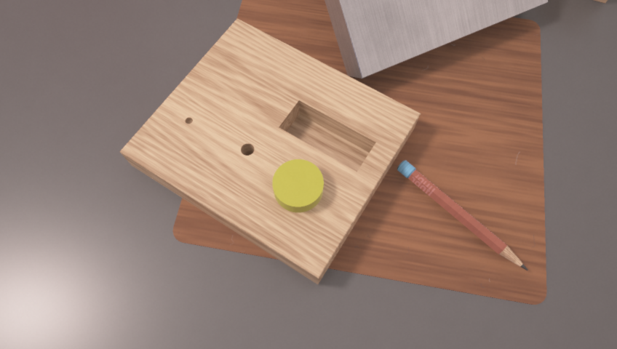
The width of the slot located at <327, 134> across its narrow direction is 3 cm.
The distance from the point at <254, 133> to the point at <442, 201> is 14 cm.
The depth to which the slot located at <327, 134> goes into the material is 2 cm.
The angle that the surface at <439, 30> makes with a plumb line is 48°.
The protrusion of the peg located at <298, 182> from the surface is 1 cm.
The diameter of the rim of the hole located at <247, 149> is 1 cm.
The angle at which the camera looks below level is 67°.
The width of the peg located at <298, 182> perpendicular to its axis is 3 cm.
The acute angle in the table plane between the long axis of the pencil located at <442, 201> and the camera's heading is 45°.
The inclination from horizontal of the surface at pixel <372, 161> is 0°.
